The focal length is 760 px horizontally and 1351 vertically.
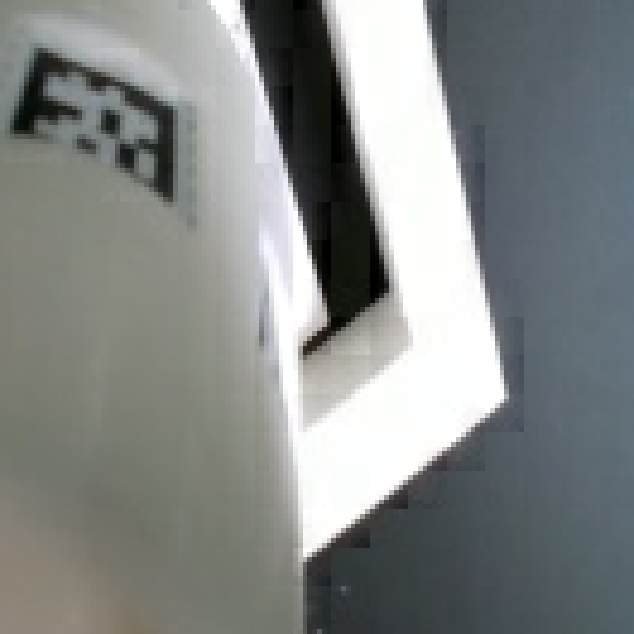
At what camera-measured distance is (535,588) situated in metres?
0.254

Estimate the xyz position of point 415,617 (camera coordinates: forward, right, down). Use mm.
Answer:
(251, 32, 56)

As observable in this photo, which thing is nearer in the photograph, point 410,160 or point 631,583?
point 410,160

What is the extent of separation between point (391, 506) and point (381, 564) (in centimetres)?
1.2

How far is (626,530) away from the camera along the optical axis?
25.5 centimetres

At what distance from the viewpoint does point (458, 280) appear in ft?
0.661

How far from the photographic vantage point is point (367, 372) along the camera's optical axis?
0.207 m

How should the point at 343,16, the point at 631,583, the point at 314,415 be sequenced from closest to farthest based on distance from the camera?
the point at 343,16, the point at 314,415, the point at 631,583

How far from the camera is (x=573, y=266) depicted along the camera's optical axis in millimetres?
237

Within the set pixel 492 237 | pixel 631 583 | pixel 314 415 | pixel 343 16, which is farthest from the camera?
pixel 631 583

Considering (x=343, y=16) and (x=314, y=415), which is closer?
(x=343, y=16)

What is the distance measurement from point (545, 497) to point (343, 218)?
8.6cm

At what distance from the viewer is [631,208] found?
0.775ft

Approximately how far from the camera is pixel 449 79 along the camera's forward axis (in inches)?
8.76

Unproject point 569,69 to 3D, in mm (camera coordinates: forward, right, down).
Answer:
(227, 72, -40)

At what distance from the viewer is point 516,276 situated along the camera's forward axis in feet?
0.772

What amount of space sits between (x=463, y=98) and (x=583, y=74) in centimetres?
3.5

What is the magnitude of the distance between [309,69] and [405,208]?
38 mm

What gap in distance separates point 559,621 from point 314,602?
82 mm

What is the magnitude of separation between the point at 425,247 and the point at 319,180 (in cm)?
3.6

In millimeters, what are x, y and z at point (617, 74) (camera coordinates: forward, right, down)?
(229, 87, -39)

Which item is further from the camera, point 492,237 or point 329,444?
point 492,237

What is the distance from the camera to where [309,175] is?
0.716 ft
